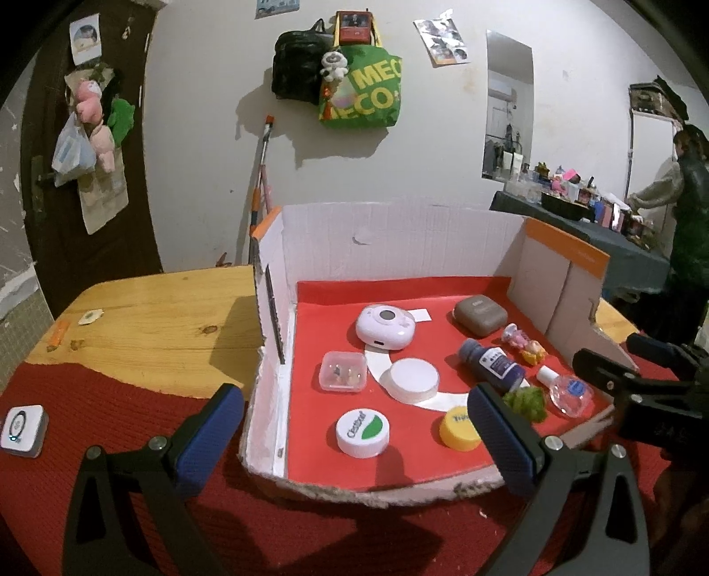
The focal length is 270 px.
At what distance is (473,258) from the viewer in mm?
285

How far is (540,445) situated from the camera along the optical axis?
0.06m

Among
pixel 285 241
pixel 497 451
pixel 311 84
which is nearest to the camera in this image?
pixel 497 451

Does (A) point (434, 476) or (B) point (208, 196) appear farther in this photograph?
(B) point (208, 196)

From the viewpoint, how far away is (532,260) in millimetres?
264

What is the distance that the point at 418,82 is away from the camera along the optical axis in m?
0.89

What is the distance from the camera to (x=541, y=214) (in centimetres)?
84.3

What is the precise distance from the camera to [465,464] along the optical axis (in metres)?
0.14

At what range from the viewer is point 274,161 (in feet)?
3.53

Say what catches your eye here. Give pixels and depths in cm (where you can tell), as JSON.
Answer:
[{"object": "open cardboard box", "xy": [380, 234], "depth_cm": 26.4}, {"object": "white jar", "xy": [409, 379], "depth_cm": 18.6}, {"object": "dark blue bottle", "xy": [492, 365], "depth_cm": 18.2}, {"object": "white-green lid", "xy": [362, 432], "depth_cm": 14.3}, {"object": "small white gadget", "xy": [22, 430]}, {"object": "clear sanitizer bottle", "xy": [566, 390]}]

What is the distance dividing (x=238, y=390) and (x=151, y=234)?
1.59 metres

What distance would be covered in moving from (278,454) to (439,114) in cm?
135.3

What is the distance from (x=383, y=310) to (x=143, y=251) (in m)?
1.49

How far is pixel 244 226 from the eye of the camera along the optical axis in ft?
4.05

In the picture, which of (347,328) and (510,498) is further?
(347,328)

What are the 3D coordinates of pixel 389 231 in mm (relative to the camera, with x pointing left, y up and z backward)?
(-34, 76, -264)

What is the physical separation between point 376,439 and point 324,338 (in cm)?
12.3

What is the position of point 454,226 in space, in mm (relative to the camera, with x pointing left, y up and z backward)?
(-105, 86, -267)
